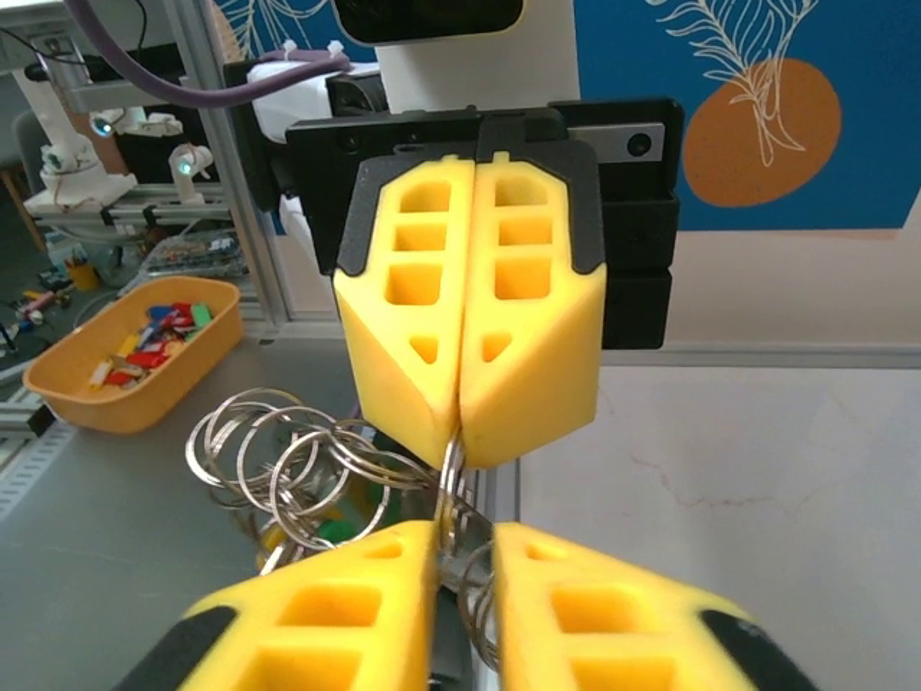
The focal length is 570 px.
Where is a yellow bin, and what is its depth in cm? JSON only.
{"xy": [59, 375], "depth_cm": 66.4}
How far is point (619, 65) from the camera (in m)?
0.578
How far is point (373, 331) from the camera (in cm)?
9.6
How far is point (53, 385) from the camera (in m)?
0.655
